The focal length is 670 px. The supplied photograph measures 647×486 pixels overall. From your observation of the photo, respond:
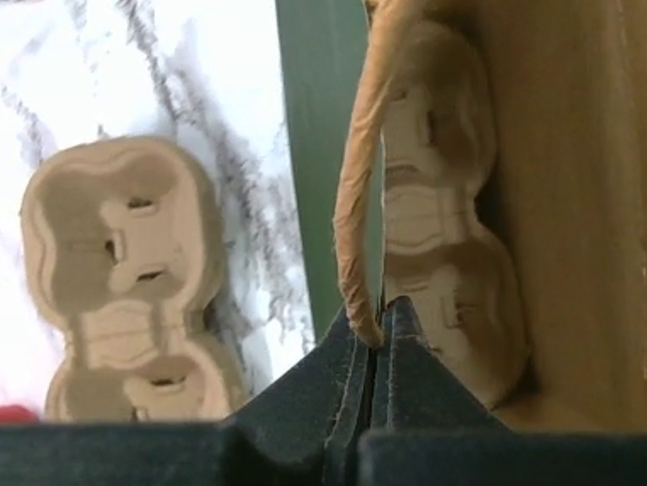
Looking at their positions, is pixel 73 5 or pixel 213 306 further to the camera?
pixel 73 5

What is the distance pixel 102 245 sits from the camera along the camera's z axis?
41.8cm

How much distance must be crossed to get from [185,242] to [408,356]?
0.919 feet

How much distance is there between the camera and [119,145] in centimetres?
38.1

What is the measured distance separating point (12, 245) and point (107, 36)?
15.1 centimetres

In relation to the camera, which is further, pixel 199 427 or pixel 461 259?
pixel 461 259

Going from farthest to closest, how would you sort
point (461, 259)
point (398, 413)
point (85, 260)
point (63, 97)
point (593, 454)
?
point (63, 97) > point (85, 260) > point (461, 259) > point (398, 413) > point (593, 454)

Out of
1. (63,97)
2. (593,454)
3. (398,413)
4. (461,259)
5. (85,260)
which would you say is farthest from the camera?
(63,97)

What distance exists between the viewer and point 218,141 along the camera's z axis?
17.17 inches

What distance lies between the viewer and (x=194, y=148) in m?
0.44

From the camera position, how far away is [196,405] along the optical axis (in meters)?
0.41

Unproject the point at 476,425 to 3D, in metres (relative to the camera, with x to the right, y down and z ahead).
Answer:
(0.018, 0.022, 0.078)

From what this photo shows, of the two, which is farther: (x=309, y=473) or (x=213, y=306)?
(x=213, y=306)

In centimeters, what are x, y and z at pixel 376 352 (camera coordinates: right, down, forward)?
(0.9, 1.8, 10.8)

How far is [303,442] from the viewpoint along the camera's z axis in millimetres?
73

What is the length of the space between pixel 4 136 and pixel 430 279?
30.4cm

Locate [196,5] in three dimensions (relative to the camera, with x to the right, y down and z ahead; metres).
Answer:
(-0.082, -0.155, 0.445)

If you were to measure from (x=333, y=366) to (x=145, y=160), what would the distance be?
30.6 centimetres

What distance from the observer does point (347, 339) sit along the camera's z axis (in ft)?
0.38

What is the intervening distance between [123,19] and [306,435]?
0.44m

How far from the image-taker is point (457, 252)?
0.36m

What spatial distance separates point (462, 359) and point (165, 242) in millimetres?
191

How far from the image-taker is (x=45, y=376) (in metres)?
0.45
